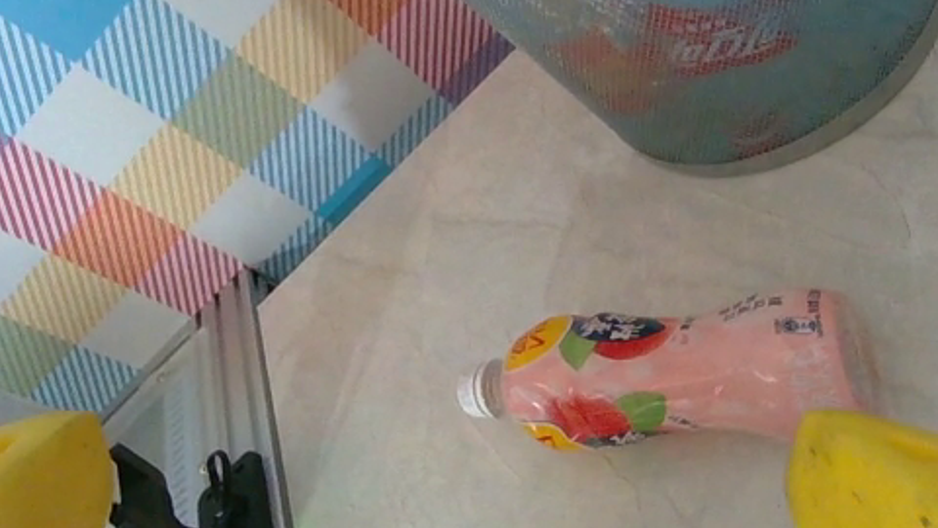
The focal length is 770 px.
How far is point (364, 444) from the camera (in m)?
0.536
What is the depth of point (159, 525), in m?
0.465
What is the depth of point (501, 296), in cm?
52.1
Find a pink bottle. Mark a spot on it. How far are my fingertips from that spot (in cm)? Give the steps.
Where the fingertips would meet: at (448, 452), depth: about 9.3 cm
Pink bottle: at (604, 380), depth: about 36.3 cm
Ahead = object depth - fingertip depth = 36.3 - 9.3 = 27.0 cm
Right of the fingertips: about 7.8 cm
Down from the fingertips: about 6.8 cm
Distance = sqrt(ahead^2 + right^2 + down^2) = sqrt(27.0^2 + 7.8^2 + 6.8^2) = 28.9 cm
